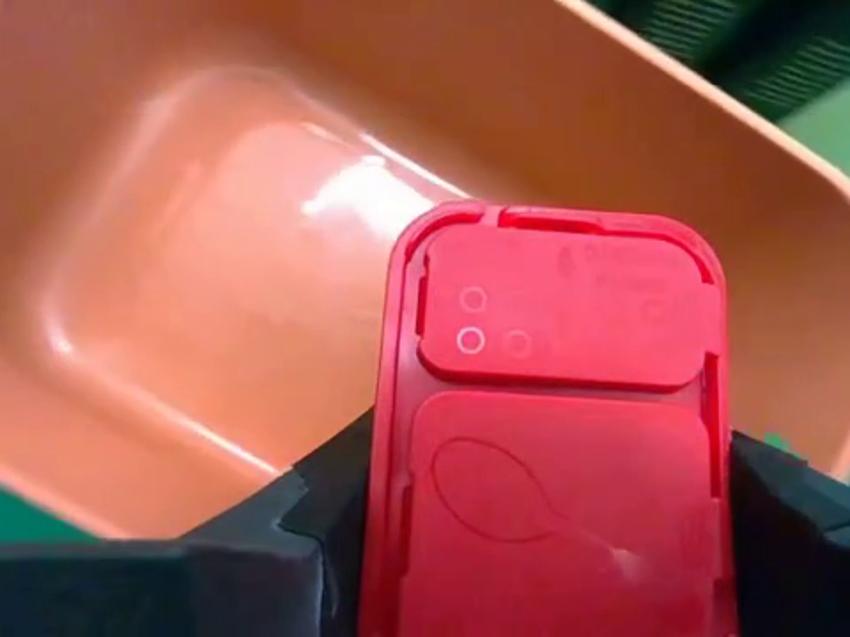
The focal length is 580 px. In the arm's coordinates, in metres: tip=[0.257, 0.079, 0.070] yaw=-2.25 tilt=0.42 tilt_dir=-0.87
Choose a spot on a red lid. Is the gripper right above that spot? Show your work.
Red lid: at (548, 521)
Spot straight below the gripper: (530, 418)
Offset right in the picture ≈ -0.004 m
Offset up in the picture ≈ -0.009 m
Picture right, in the arm's axes = (cos(yaw), sin(yaw)) = (cos(-2.25), sin(-2.25)) = (-0.628, -0.778)
Picture up, in the arm's axes = (-sin(yaw), cos(yaw)) = (0.778, -0.628)
Move = offset right × picture right + offset up × picture up = -0.004 × (-0.628, -0.778) + (-0.009) × (0.778, -0.628) = (-0.004, 0.009) m
New position = tip + move = (0.257, 0.079) + (-0.004, 0.009) = (0.253, 0.088) m
Length of the move = √((-0.004)² + 0.009²) = 0.010 m
Lined up (within 0.02 m)? 0.010 < 0.02, so yes
